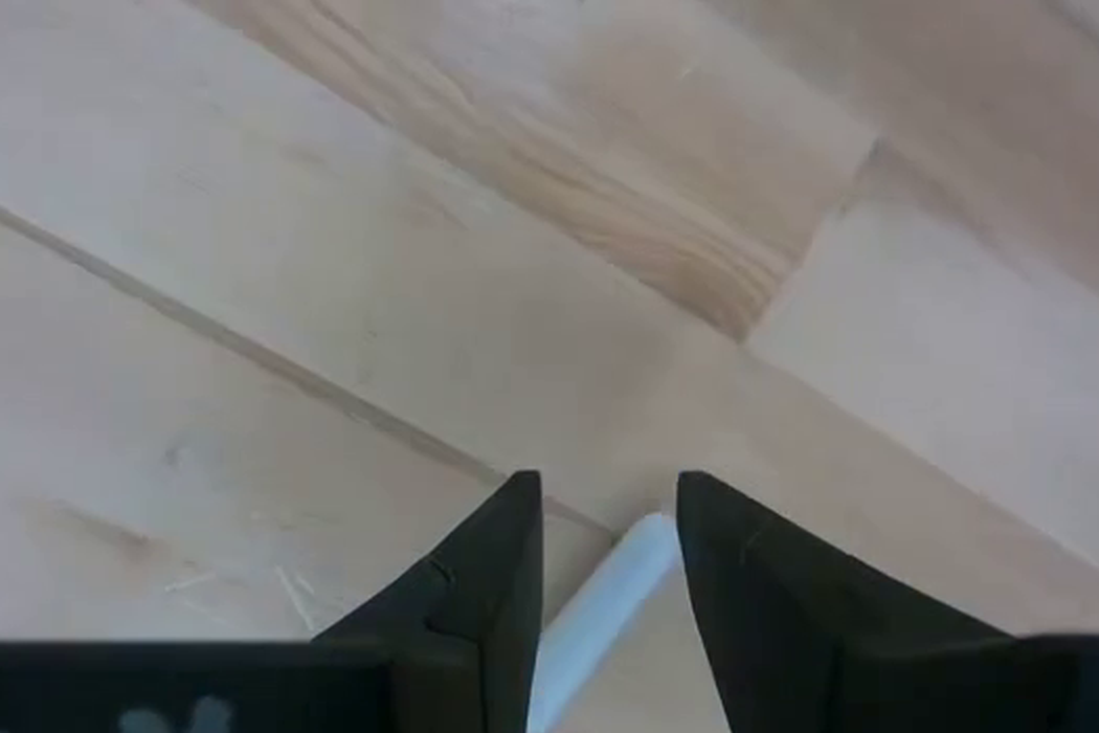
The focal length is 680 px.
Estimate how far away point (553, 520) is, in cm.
13.1
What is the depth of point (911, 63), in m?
0.117
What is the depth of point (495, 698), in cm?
6.3
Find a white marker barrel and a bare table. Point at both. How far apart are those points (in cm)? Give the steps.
White marker barrel: at (595, 604), depth ≈ 13.4 cm
Bare table: at (294, 246), depth ≈ 11.5 cm
Offset across the image ≈ 8.5 cm
Depth offset = 13.4 - 11.5 = 1.9 cm
Straight-line distance = √(offset across the image² + depth offset²) = √(8.5² + 1.9²) = 8.7 cm
